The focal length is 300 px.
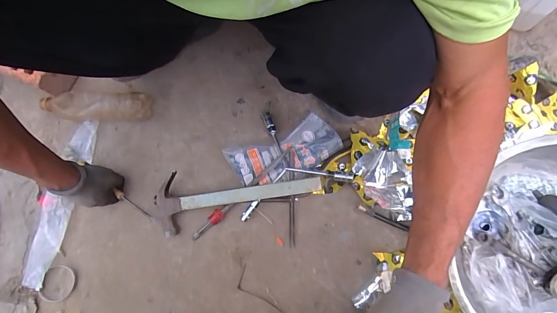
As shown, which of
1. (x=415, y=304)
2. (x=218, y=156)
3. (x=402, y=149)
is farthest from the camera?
(x=218, y=156)

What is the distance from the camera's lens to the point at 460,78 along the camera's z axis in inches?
12.23

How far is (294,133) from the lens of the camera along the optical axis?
2.087 ft

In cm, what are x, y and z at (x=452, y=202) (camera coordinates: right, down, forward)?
(18.7, 4.9, 32.1)

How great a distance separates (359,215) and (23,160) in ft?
1.90

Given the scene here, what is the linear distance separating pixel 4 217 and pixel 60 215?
0.11 meters

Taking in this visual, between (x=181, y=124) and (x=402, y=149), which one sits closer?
(x=402, y=149)

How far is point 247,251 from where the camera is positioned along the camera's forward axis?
61.5 centimetres

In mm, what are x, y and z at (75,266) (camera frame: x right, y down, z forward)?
(-420, 229, 621)

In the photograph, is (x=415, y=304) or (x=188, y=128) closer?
(x=415, y=304)

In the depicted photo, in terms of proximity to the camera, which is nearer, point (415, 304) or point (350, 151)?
point (415, 304)

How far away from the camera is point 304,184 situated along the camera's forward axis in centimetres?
58.6

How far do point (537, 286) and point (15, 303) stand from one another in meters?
1.00

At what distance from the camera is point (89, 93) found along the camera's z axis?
66.7cm

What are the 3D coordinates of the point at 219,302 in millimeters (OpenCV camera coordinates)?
(-118, 291, 596)

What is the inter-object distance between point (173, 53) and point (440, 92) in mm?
556

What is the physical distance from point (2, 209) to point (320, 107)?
0.70 m

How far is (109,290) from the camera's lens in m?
0.62

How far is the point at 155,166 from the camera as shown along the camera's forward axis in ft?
2.17

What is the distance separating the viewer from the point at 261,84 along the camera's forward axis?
0.69m

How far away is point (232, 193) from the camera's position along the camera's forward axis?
23.39 inches

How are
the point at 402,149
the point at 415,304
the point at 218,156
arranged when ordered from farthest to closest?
the point at 218,156, the point at 402,149, the point at 415,304

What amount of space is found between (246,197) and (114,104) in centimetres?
34.7
